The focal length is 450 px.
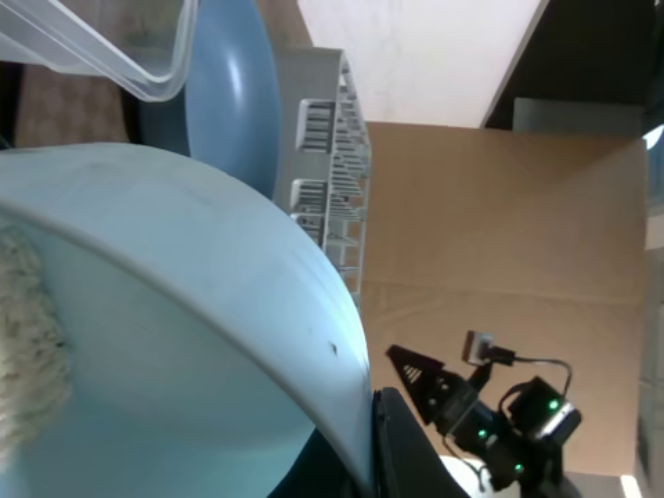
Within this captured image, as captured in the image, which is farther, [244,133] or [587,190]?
[587,190]

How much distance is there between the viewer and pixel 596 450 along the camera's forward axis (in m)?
1.004

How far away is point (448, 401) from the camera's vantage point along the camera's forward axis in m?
0.501

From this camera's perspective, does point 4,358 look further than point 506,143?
No

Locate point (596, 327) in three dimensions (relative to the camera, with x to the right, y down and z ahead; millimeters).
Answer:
(625, 184, 1013)

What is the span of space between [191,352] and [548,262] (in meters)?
1.070

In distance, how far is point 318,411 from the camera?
0.204 feet

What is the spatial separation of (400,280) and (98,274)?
1.008 m

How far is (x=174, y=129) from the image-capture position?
0.966ft

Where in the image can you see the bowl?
(168, 305)

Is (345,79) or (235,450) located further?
(345,79)

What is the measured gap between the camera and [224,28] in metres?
0.394

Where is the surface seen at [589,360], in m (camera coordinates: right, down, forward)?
(0.608, 0.263, 1.013)

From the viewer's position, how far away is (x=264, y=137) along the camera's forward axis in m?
0.462

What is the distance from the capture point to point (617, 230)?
1.021 m

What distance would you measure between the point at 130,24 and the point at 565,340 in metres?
1.103

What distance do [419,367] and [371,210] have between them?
0.664 metres

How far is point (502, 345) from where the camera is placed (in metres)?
1.050
